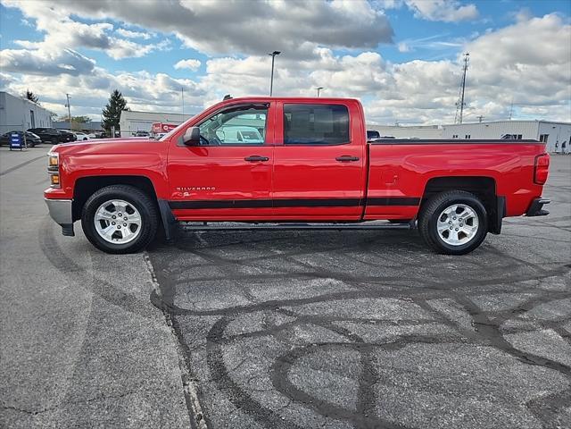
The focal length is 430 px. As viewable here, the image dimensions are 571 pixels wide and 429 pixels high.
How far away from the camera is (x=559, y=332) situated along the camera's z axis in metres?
3.46

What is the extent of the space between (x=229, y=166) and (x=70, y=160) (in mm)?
1898

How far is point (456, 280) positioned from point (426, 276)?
310mm

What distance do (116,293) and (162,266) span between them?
0.86 m

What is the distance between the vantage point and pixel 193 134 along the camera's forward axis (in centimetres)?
497

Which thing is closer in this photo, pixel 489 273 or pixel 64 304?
pixel 64 304

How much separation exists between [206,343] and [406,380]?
1401 mm

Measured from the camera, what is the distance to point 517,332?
343 cm

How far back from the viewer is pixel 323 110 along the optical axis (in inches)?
211

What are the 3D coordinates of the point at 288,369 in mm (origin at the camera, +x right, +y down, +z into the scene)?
(20, 1008, 2824)

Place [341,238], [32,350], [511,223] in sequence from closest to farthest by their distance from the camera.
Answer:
[32,350] < [341,238] < [511,223]

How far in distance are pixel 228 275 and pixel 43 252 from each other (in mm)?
2683

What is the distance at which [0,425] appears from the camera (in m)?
2.32

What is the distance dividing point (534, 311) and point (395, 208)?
78.8 inches

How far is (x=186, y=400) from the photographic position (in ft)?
8.15

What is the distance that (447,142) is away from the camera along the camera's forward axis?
5.38 meters

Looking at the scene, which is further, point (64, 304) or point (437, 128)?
point (437, 128)

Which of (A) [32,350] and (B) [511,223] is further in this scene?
(B) [511,223]

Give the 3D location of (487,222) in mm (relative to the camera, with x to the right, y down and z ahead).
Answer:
(2596, 109, 5570)

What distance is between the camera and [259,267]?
4.93 m

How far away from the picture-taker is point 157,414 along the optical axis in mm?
2381

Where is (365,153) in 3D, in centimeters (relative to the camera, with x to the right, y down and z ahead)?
(96, -74, 523)

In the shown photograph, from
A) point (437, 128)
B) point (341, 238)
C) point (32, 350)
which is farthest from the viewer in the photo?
point (437, 128)
